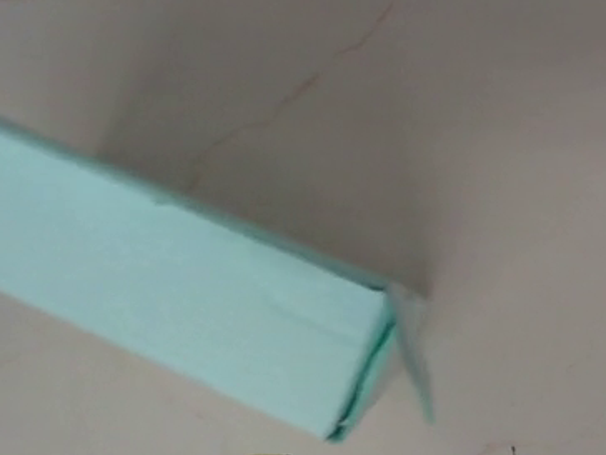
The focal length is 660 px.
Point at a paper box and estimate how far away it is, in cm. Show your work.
Location: (130, 262)
Edges: (107, 340), (166, 195)
Size in pixels = √((166 − 107)² + (340 − 195)²) = 157 px
Real size ≈ 4.0 cm
Distance = focal length × real size ÷ size in pixels = 660 × 4.0 ÷ 157 = 16.8 cm
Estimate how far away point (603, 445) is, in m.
0.258
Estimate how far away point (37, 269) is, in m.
0.170
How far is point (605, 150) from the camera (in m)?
0.260
